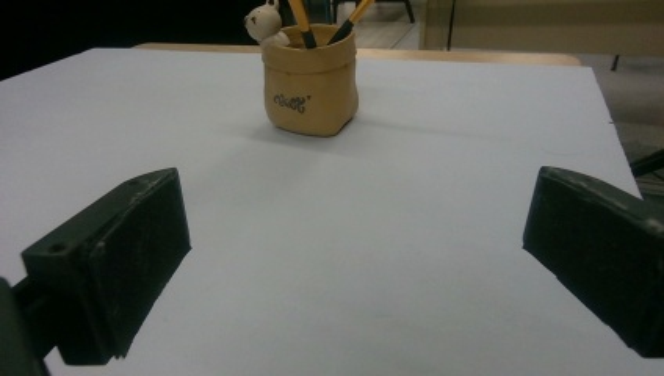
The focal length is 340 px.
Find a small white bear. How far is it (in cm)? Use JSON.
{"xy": [262, 19], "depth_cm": 25.8}
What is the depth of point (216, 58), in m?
0.518
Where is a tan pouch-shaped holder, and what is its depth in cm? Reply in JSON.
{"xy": [310, 91], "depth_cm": 27.3}
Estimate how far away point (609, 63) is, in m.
2.002
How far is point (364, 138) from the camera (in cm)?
29.0
